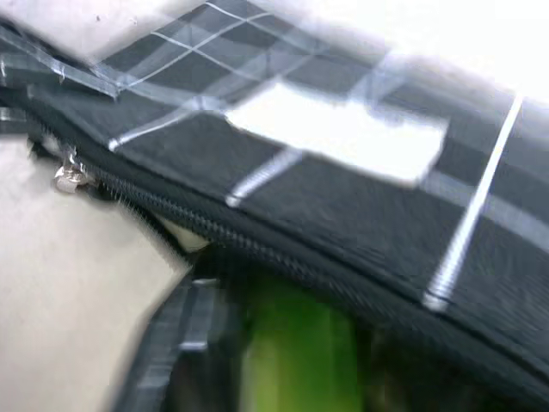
**From pixel column 144, row 166, how far is pixel column 77, row 125, in centimetres? Format: JSON**
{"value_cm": 2.3}

**Guess how far pixel column 77, row 125 is from the lens. (in centimetres) Format: JSON**
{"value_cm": 8.3}

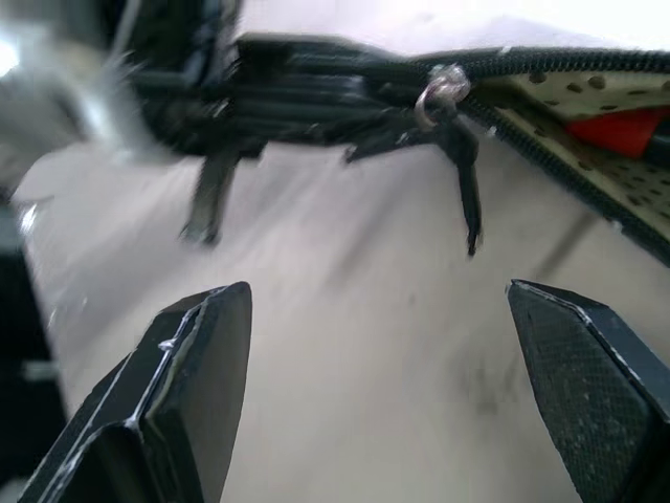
**From pixel column 226, row 152, how far is pixel column 648, row 399, in centimetres? Format: JSON**
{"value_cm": 14.0}

**Guess how far pixel column 648, row 399 is from the lens. (in centimetres) Format: JSON**
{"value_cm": 5.8}

